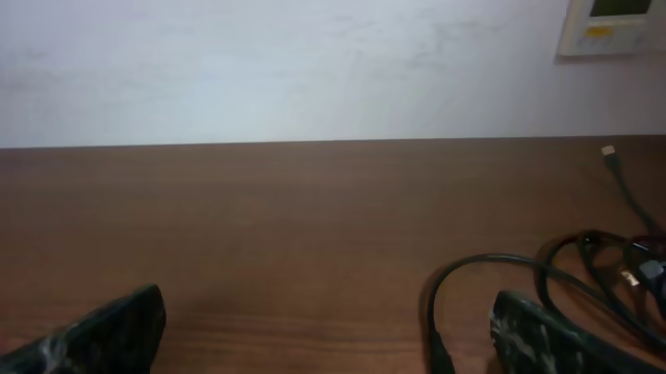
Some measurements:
**When you look at this picture and think about how far things are from the camera, which would you say is nearer, the point at x=19, y=184 or the point at x=228, y=213?**
The point at x=228, y=213

**At what distance from the camera does the point at x=337, y=276 appear?**
33.2 cm

**Could you estimate how far the point at x=529, y=337 is from the camera?**
7.9 cm

**If I drew a straight line from the pale wall panel at pixel x=614, y=25 to the point at x=337, y=276, how long would it be?**
55.4 cm

